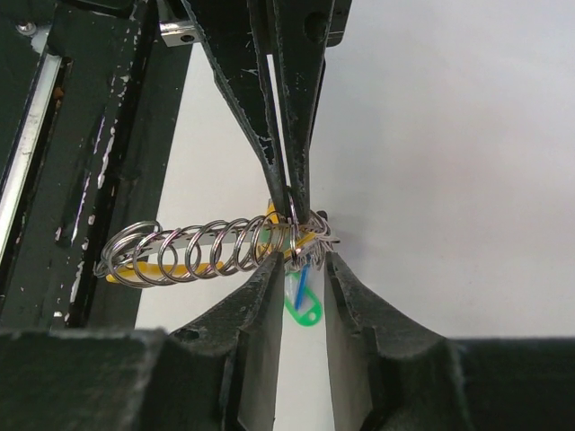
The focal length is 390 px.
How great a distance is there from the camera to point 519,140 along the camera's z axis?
36.4cm

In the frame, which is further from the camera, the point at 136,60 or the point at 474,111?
the point at 474,111

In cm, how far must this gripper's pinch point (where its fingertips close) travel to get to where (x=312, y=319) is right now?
15.2

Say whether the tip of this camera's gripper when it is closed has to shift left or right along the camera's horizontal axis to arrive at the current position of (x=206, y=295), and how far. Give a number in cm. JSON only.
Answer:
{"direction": "left", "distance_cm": 6.4}

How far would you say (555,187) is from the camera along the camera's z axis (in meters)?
0.360

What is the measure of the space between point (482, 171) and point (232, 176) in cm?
22.9

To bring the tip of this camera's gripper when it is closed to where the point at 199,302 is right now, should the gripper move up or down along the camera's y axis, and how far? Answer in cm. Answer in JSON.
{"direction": "down", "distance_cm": 4.5}

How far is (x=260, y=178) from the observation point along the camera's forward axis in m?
0.307

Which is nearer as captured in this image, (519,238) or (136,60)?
(136,60)

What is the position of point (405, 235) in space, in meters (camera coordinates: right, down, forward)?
(0.099, 0.017, 0.319)

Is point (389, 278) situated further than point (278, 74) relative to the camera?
Yes

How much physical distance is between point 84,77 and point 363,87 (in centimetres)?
22.5

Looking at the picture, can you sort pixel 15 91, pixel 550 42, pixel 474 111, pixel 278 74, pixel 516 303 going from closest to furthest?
pixel 278 74 → pixel 15 91 → pixel 516 303 → pixel 474 111 → pixel 550 42

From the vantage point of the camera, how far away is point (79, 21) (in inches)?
12.04

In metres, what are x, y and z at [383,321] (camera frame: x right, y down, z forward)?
(0.021, 0.023, 0.082)

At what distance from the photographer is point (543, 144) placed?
36.9cm

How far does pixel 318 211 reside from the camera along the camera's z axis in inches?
12.17

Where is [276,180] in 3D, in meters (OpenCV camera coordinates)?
(-0.004, -0.014, 0.150)

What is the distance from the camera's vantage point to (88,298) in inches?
10.70

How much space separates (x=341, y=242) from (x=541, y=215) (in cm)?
20.1

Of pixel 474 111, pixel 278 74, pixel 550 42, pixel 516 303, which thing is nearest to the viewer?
pixel 278 74

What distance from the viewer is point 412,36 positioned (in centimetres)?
36.7

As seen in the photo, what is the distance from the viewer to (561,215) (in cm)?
35.3

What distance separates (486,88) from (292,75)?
0.322 m

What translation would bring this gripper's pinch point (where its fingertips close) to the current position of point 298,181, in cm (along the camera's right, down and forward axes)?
(-0.2, -3.0, 0.2)

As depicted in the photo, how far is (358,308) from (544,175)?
0.363 metres

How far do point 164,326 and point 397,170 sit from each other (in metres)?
0.223
